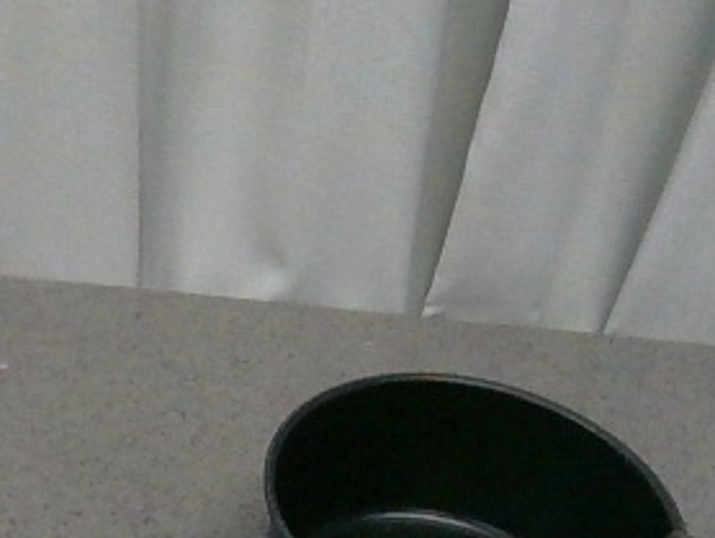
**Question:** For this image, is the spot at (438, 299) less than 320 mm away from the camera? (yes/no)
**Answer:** No.

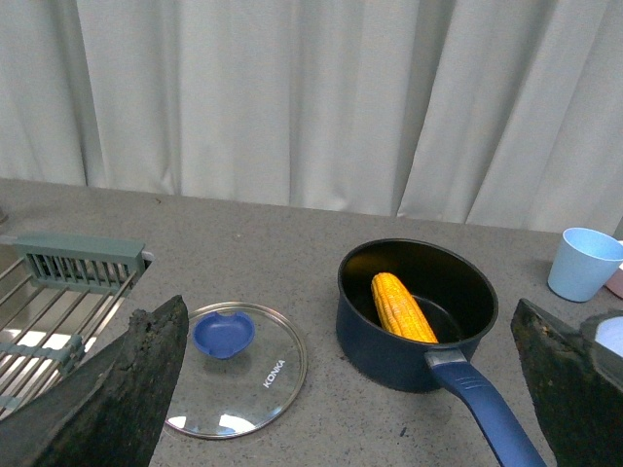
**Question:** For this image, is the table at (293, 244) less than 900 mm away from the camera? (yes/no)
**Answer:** Yes.

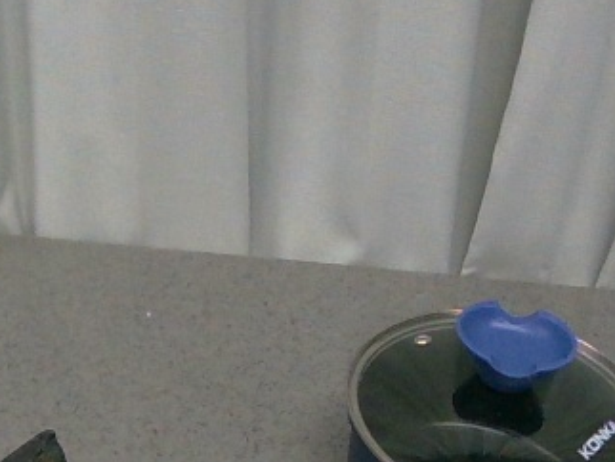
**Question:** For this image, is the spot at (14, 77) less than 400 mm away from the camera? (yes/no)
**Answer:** No.

